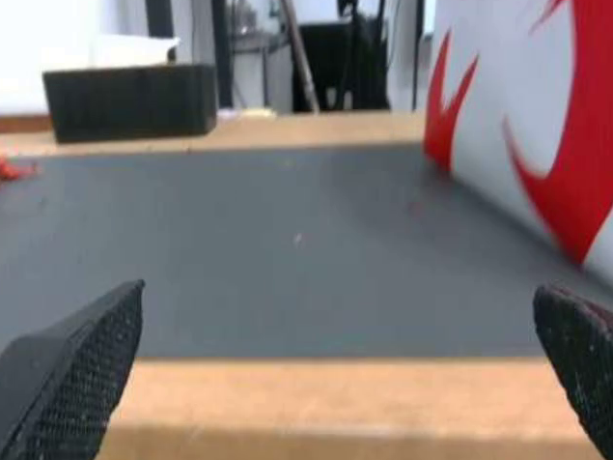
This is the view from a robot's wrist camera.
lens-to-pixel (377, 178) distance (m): 0.47
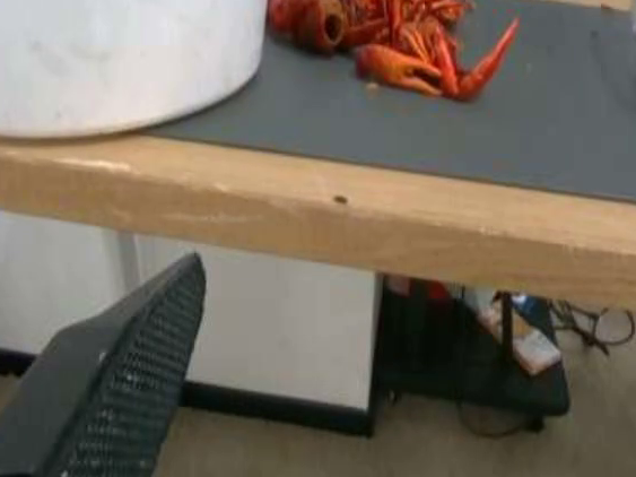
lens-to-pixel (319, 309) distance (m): 1.07
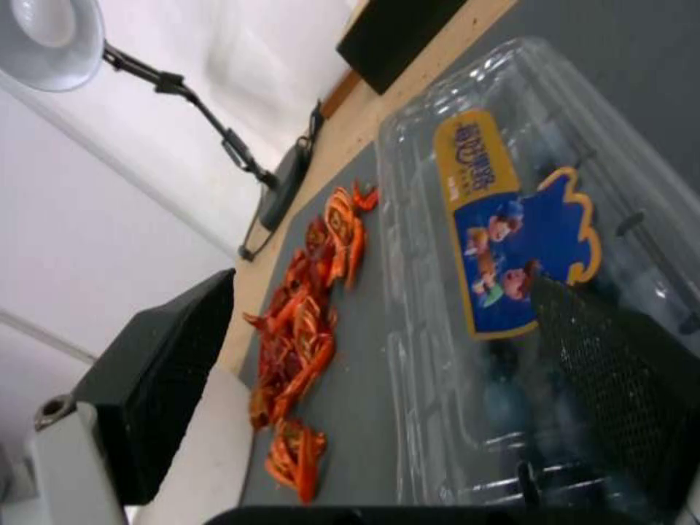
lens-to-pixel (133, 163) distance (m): 1.06
